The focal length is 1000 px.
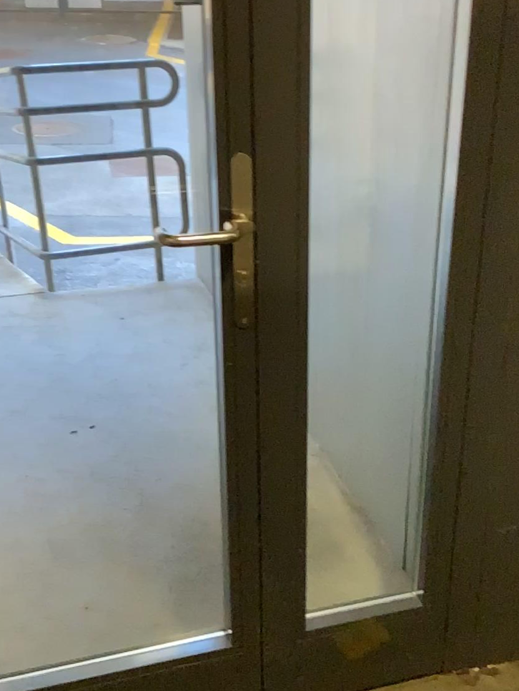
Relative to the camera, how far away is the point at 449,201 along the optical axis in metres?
1.67

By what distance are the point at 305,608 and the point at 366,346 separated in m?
0.69

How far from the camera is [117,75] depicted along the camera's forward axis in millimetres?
3733

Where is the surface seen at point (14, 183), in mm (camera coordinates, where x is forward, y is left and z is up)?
(3604, 861, 572)

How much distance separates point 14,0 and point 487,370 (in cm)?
238

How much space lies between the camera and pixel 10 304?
394 centimetres

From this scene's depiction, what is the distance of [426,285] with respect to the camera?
2.03 m

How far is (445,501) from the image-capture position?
1932 mm

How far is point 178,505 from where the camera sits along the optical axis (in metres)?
2.72

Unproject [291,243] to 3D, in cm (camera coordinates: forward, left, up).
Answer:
(162, -5, 16)

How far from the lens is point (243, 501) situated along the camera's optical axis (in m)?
1.81

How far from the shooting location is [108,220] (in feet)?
12.7

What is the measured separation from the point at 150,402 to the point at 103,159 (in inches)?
42.2

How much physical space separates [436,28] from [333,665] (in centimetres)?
127

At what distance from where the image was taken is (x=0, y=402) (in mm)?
3281

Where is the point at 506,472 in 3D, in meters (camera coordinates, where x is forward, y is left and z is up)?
(1.94, -0.49, -0.25)
